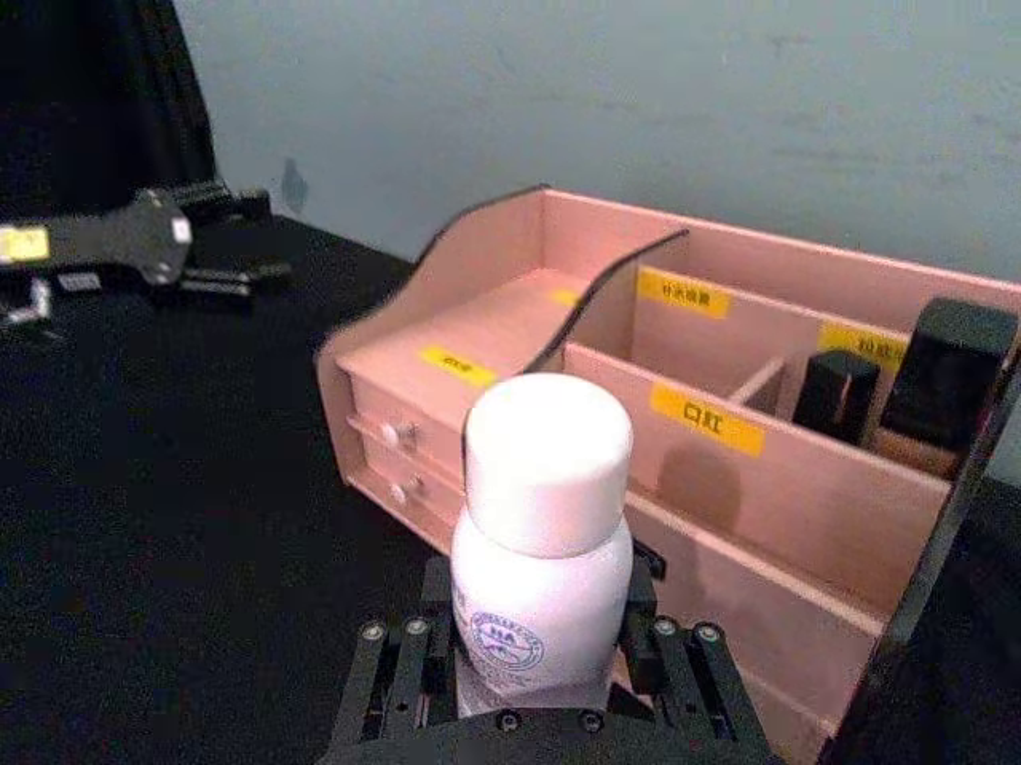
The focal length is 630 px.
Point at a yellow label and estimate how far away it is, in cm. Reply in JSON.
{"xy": [667, 402], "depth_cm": 26.4}
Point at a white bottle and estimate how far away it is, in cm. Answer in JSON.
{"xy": [540, 558], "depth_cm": 12.4}
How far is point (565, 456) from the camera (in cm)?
11.4
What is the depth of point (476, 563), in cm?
13.0
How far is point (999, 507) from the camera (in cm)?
33.5
